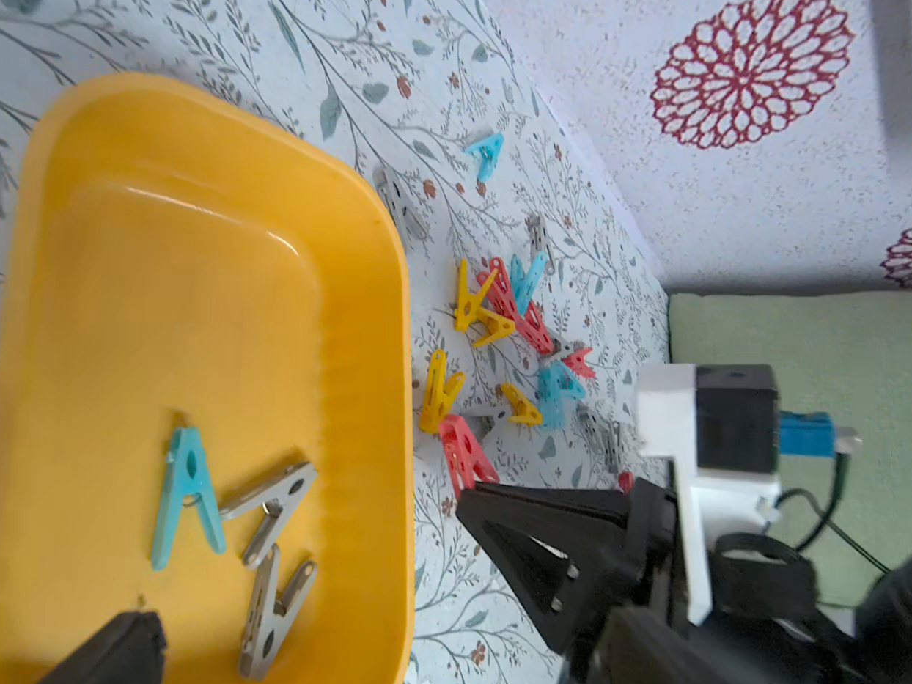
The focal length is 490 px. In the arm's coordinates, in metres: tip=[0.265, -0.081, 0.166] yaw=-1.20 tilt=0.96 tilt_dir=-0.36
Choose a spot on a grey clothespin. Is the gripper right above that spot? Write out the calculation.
Grey clothespin: at (276, 608)
Going straight down, the gripper lands at: (139, 544)
Gap right in the image ≈ 0.064 m
Gap up in the image ≈ -0.036 m
Image right, in the arm's axes = (cos(yaw), sin(yaw)) = (cos(-1.20), sin(-1.20)) = (0.362, -0.932)
Image up, in the arm's axes = (-sin(yaw), cos(yaw)) = (0.932, 0.362)
Move = gap right · image right + gap up · image up = 0.064 · (0.362, -0.932) + (-0.036) · (0.932, 0.362) = (-0.010, -0.073) m
Goal = tip + move = (0.265, -0.081) + (-0.010, -0.073) = (0.255, -0.154) m
Length of the move = √((-0.010)² + (-0.073)²) = 0.074 m
Lined up (within 0.02 m)? 0.074 ≥ 0.02, so no
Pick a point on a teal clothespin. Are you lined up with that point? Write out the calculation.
Teal clothespin: at (188, 471)
Going straight down, the gripper lands at: (139, 544)
Gap right in the image ≈ 0.016 m
Gap up in the image ≈ 0.027 m
Image right, in the arm's axes = (cos(yaw), sin(yaw)) = (cos(-1.20), sin(-1.20)) = (0.362, -0.932)
Image up, in the arm's axes = (-sin(yaw), cos(yaw)) = (0.932, 0.362)
Move = gap right · image right + gap up · image up = 0.016 · (0.362, -0.932) + 0.027 · (0.932, 0.362) = (0.031, -0.005) m
Goal = tip + move = (0.265, -0.081) + (0.031, -0.005) = (0.296, -0.086) m
Length of the move = √(0.031² + (-0.005)²) = 0.031 m
Lined up (within 0.02 m)? 0.031 ≥ 0.02, so no
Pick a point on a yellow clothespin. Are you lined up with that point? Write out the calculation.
Yellow clothespin: at (441, 394)
Going straight down, the gripper lands at: (139, 544)
Gap right in the image ≈ 0.193 m
Gap up in the image ≈ 0.073 m
Image right, in the arm's axes = (cos(yaw), sin(yaw)) = (cos(-1.20), sin(-1.20)) = (0.362, -0.932)
Image up, in the arm's axes = (-sin(yaw), cos(yaw)) = (0.932, 0.362)
Move = gap right · image right + gap up · image up = 0.193 · (0.362, -0.932) + 0.073 · (0.932, 0.362) = (0.138, -0.153) m
Goal = tip + move = (0.265, -0.081) + (0.138, -0.153) = (0.403, -0.234) m
Length of the move = √(0.138² + (-0.153)²) = 0.206 m
Lined up (within 0.02 m)? 0.206 ≥ 0.02, so no
